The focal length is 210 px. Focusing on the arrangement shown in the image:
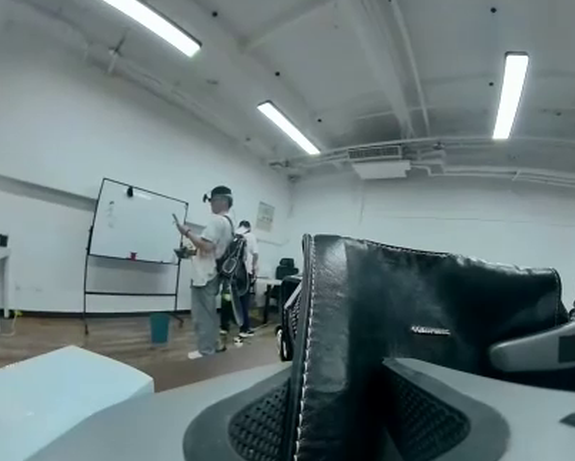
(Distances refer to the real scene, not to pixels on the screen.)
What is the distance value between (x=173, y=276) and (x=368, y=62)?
3.866 metres

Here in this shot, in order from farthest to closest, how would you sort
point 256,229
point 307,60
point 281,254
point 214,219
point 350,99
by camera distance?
point 281,254 > point 256,229 > point 350,99 > point 307,60 > point 214,219

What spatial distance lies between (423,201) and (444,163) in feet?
2.772

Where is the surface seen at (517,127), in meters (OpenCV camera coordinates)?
(3.338, -1.756, 1.978)

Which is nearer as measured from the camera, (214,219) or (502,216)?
(214,219)

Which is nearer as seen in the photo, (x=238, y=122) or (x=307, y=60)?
(x=307, y=60)

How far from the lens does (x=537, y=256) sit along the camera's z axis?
6.312 feet

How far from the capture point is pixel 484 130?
7.837 ft

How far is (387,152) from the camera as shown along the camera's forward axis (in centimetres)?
314.1

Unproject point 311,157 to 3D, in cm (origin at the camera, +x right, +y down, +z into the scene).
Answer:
(44.0, -144.2, 418.7)

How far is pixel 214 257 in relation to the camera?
197.6cm

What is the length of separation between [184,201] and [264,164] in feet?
6.457

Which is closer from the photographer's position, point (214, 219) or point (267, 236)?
point (214, 219)

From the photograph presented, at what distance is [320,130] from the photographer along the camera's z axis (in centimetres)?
375.3

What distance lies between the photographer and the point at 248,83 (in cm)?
288.6

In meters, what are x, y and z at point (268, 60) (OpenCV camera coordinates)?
(-0.343, -2.191, 2.512)

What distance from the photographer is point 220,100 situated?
128.02 inches

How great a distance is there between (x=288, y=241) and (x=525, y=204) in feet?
15.738

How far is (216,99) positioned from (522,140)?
484.5cm

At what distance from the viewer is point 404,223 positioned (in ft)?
11.444

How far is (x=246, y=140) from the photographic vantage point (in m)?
3.779

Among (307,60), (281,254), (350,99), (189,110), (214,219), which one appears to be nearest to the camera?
(214,219)

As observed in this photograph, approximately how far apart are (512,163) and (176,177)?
5.390m
